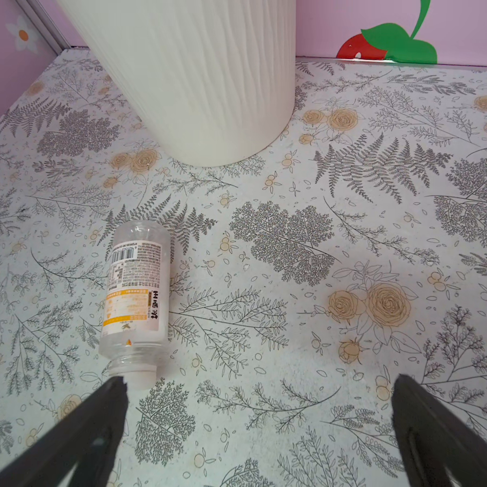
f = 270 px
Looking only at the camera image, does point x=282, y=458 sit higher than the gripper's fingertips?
No
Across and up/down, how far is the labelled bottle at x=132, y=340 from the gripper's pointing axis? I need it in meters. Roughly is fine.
Left: 0.10m / down: 0.09m
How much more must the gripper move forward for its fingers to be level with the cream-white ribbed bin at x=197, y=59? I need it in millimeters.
227mm
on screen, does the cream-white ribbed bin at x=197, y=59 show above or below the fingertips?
Above
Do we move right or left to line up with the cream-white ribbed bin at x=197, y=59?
Left
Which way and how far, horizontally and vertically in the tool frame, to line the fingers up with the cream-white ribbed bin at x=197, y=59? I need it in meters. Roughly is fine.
Left: 0.05m / up: 0.11m
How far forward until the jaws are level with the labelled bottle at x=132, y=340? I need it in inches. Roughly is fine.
4in
